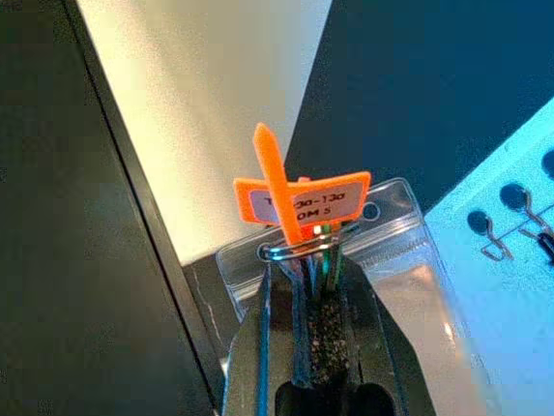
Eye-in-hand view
**Question:** What's the distance from my viewpoint to the surface at (x=424, y=411)?
**Answer:** 68mm

**Question:** What's the distance from my viewpoint to the keys near (x=313, y=248)?
**Answer:** 81mm

**Question:** What's the distance from my viewpoint to the surface at (x=318, y=286)?
**Answer:** 82mm

**Question:** What's the distance from my viewpoint to the surface at (x=298, y=397)?
**Answer:** 70mm

**Question:** What's the distance from my viewpoint to the surface at (x=74, y=62)?
**Answer:** 917mm

**Question:** What's the distance from my viewpoint to the surface at (x=326, y=368)?
**Answer:** 71mm

